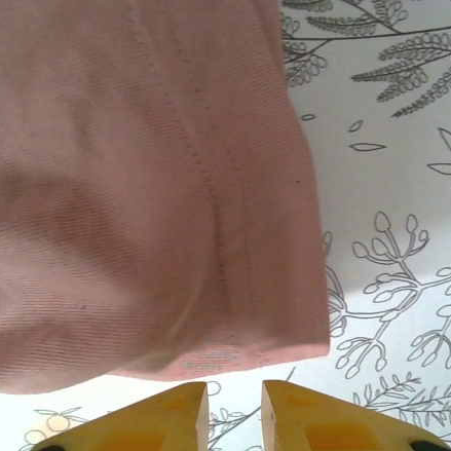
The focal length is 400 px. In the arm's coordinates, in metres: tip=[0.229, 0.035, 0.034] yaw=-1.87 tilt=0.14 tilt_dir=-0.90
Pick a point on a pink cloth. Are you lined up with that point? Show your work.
Pink cloth: at (110, 215)
Where the gripper would land: (230, 357)
Gap right in the image ≈ -0.028 m
Gap up in the image ≈ 0.040 m
Image right, in the arm's axes = (cos(yaw), sin(yaw)) = (cos(-1.87), sin(-1.87)) = (-0.295, -0.956)
Image up, in the arm's axes = (-sin(yaw), cos(yaw)) = (0.956, -0.295)
Move = gap right × image right + gap up × image up = -0.028 × (-0.295, -0.956) + 0.040 × (0.956, -0.295) = (0.046, 0.015) m
New position = tip + move = (0.229, 0.035) + (0.046, 0.015) = (0.275, 0.050) m
Distance to move = √(0.046² + 0.015²) = 0.048 m
Lined up (within 0.02 m)? 0.048 ≥ 0.02, so no
